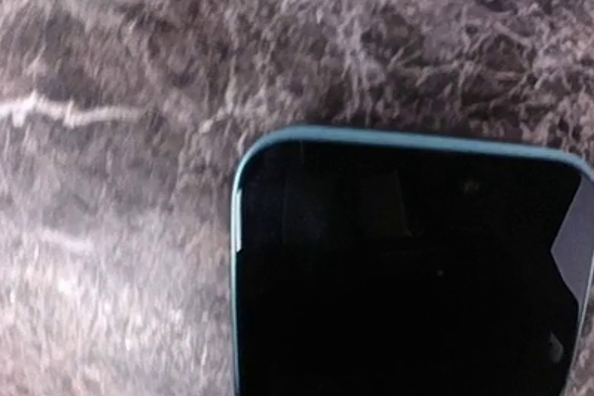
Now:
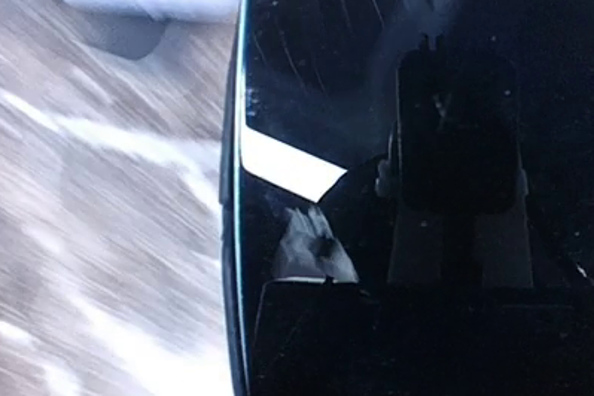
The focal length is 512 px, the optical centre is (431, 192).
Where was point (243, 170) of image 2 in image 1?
moved
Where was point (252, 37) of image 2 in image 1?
moved
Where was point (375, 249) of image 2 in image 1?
moved
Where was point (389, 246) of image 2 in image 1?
moved
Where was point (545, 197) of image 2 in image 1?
moved
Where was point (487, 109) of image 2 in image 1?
moved
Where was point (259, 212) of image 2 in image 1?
moved
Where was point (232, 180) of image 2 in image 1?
moved
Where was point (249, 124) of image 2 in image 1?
moved
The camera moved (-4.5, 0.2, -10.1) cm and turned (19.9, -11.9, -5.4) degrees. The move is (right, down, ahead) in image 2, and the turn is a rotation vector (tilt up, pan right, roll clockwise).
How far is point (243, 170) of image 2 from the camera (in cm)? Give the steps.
Match in image 1: it moved, so can't triangulate
Depth ≈ 7.7 cm
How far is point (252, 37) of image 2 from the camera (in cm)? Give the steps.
Match in image 1: it moved, so can't triangulate
Depth ≈ 7.5 cm
